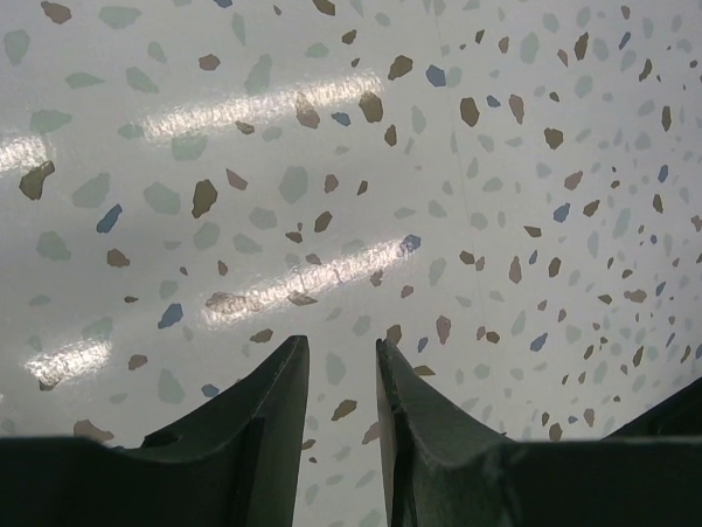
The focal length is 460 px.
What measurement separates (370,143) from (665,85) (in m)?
0.274

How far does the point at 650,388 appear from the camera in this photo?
1.381 feet

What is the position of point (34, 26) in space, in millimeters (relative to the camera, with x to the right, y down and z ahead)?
(-139, -104, 205)

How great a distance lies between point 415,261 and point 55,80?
214 mm

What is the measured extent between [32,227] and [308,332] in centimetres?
15.0

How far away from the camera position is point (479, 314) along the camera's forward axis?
32.6 cm

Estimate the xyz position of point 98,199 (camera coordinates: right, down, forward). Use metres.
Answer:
(-0.123, -0.031, 0.224)

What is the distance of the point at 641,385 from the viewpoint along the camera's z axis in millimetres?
415

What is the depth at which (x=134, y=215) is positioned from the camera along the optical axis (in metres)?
0.231

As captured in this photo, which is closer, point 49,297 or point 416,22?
point 49,297

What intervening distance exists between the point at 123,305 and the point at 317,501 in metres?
0.177

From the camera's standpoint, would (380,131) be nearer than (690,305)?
Yes

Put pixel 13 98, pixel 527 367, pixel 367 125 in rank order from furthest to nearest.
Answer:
pixel 527 367, pixel 367 125, pixel 13 98

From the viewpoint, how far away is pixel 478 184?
0.308 m

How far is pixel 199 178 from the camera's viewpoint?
0.787 ft

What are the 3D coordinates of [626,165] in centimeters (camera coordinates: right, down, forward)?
(22.5, -8.0, 36.2)

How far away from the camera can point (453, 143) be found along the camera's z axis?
296mm

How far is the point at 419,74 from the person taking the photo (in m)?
0.279

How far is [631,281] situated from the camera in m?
0.386

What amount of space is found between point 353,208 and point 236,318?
9.4 cm

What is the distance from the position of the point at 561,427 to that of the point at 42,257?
1.283ft

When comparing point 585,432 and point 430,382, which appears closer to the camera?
point 430,382

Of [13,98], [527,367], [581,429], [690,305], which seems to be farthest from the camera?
[690,305]
